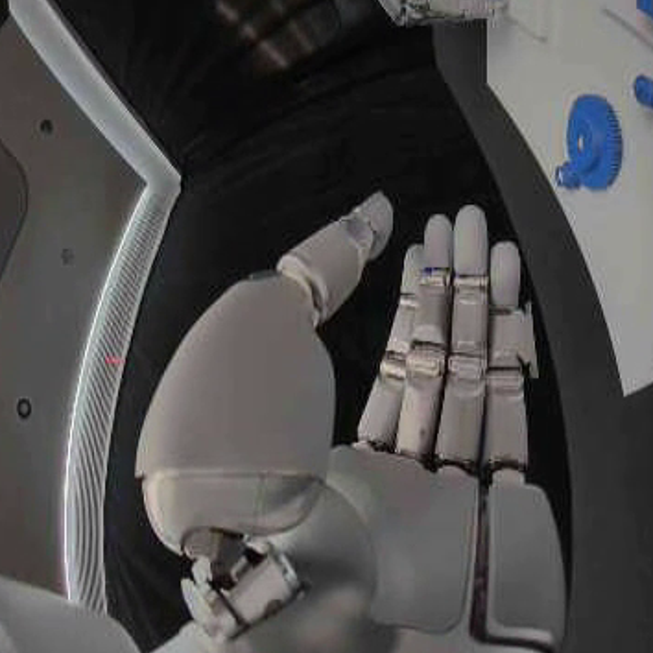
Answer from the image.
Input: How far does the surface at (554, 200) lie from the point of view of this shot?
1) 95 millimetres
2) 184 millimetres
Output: 2) 184 millimetres
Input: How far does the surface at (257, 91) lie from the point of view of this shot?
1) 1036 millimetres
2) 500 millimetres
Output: 1) 1036 millimetres
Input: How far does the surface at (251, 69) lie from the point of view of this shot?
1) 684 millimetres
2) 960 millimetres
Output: 2) 960 millimetres
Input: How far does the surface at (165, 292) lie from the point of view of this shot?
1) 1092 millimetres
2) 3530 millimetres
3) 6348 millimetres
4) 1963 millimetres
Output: 1) 1092 millimetres
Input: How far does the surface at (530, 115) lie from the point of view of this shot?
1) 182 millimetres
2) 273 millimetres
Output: 1) 182 millimetres
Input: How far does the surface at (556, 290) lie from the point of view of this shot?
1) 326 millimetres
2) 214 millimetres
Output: 2) 214 millimetres
